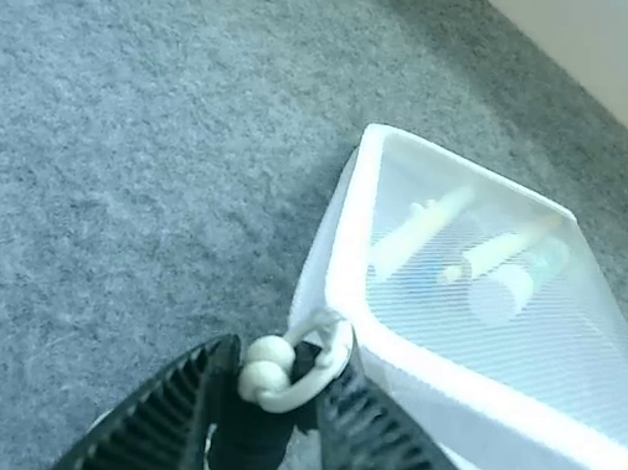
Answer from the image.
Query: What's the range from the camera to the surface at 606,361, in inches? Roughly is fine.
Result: Close to 11 in.
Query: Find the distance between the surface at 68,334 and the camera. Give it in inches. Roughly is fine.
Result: Looks like 8 in.
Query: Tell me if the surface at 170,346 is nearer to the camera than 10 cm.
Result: No.
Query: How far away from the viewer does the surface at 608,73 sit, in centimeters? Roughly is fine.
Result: Around 42 cm.
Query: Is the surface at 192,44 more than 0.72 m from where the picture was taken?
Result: No.
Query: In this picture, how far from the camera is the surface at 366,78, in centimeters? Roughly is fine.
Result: Somewhere near 34 cm.
